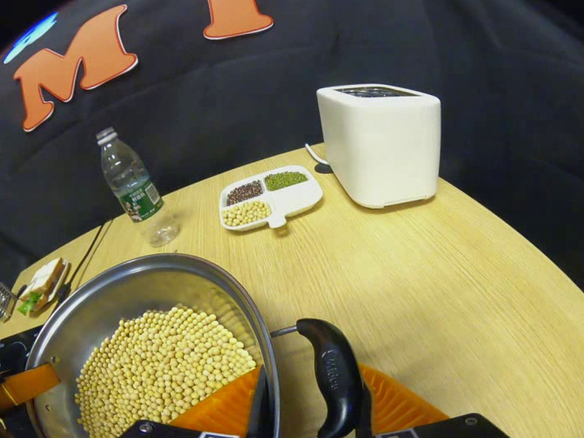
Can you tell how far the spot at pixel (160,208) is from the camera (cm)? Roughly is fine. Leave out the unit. 38
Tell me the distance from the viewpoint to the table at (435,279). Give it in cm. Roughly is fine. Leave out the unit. 21
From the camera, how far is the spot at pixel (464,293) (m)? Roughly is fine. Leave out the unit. 0.19
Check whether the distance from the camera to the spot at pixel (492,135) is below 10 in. nope
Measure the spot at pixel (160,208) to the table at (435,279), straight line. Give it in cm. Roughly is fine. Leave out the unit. 38
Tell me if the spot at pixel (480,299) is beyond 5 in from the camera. yep
